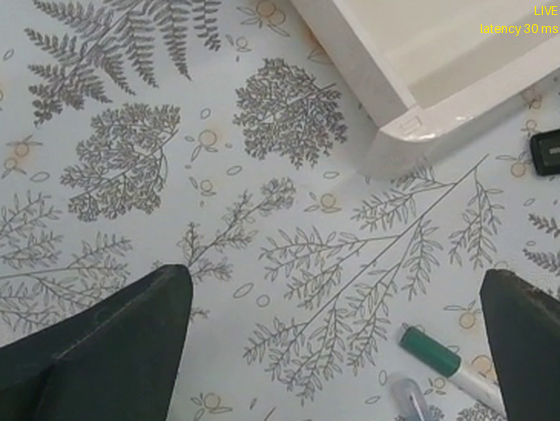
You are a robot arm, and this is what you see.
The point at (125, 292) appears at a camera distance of 5 inches.
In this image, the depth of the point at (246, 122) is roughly 13 inches.
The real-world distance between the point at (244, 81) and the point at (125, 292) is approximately 9 inches.
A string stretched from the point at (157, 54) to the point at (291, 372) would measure 7 inches.
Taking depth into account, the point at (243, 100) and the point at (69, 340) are 10 inches apart.
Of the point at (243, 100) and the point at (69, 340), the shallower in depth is the point at (69, 340).
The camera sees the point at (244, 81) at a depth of 13 inches.
